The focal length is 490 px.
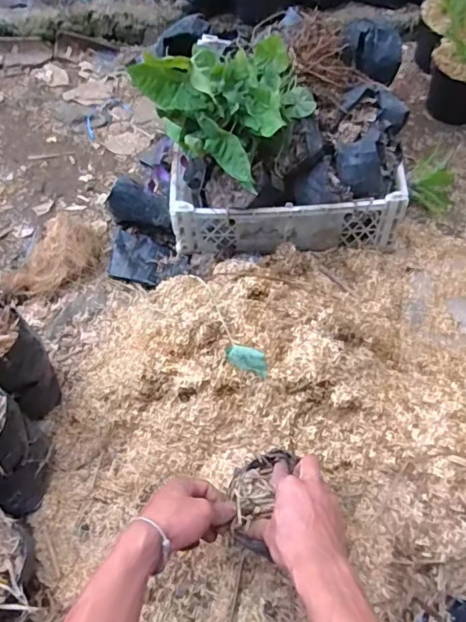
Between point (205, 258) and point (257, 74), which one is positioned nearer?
point (257, 74)

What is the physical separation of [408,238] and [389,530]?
0.529 metres

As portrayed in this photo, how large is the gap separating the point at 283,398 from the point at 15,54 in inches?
45.40

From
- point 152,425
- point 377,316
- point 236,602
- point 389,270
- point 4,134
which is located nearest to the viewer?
point 236,602

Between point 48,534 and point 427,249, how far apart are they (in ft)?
2.506

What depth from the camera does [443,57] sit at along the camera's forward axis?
3.520ft

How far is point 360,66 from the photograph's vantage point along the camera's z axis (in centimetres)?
88.6

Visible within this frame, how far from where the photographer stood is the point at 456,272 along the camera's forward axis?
2.871 feet

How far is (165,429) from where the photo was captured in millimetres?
692

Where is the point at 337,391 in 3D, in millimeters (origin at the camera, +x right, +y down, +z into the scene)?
(138, 107, 650)

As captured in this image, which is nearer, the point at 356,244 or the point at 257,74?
the point at 257,74

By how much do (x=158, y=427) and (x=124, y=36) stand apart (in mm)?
1068

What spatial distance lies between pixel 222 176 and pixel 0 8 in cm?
91.9

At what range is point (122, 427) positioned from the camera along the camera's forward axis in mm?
710

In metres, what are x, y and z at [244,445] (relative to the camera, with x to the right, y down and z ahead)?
(0.016, 0.186, 0.674)

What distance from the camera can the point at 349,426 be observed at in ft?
2.169

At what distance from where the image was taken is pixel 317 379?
642 millimetres

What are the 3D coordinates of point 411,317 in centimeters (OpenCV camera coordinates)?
(30.3, 1.1, 83.4)

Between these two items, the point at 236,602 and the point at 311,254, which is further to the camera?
the point at 311,254

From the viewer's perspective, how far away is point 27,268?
2.880 feet

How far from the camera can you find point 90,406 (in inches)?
28.26

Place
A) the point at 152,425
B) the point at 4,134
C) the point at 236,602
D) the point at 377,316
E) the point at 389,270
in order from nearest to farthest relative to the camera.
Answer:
the point at 236,602 < the point at 152,425 < the point at 377,316 < the point at 389,270 < the point at 4,134

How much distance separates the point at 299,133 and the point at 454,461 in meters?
0.527
